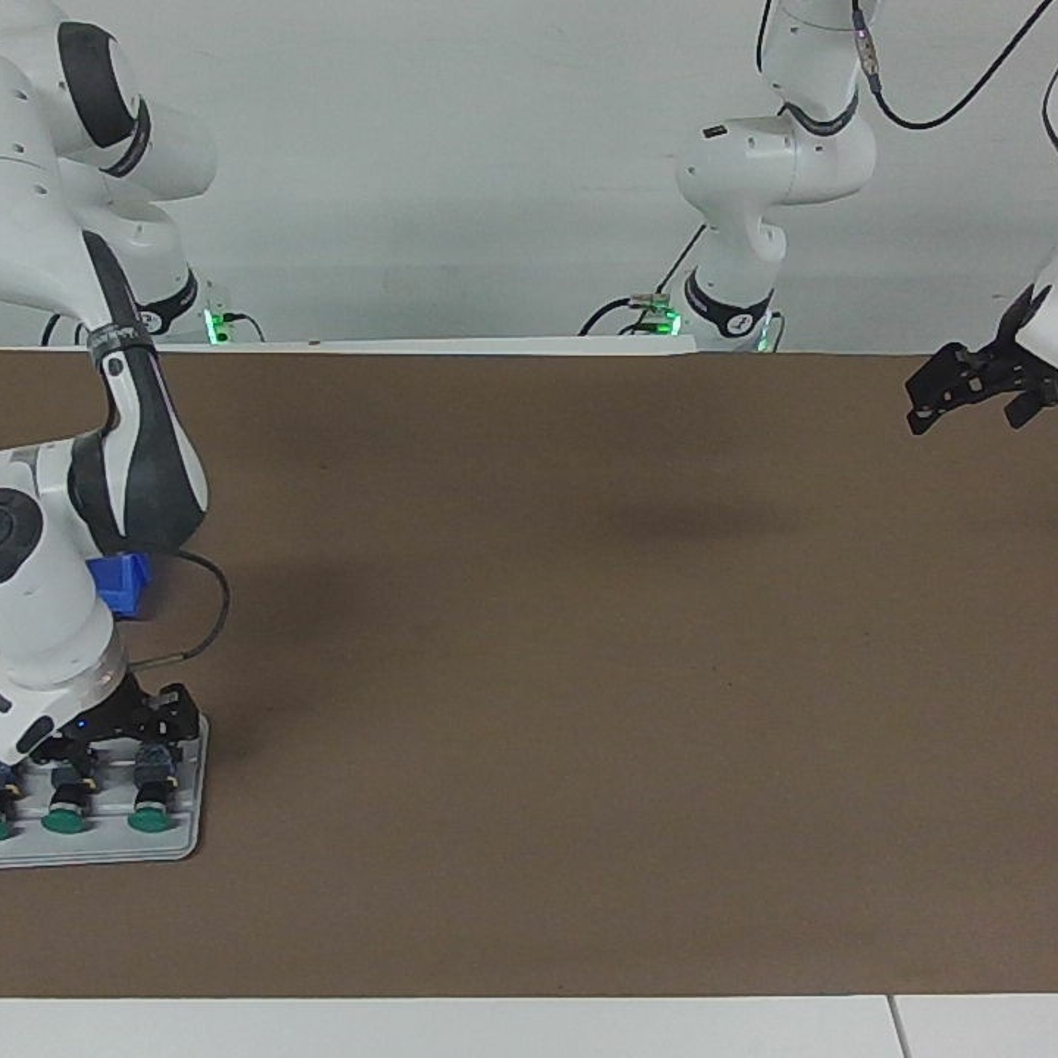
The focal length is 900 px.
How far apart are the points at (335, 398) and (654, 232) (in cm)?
97.6
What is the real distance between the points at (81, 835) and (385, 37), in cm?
130.8
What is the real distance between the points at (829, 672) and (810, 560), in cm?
14.5
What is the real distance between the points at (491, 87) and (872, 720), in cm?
122.3
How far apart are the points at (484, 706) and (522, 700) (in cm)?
4.1
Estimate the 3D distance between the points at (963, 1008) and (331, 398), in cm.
93.2
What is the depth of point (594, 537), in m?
1.071
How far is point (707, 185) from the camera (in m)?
1.125
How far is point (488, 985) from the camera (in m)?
0.786
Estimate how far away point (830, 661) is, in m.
0.971
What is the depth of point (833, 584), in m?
1.031
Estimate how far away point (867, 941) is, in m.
0.809
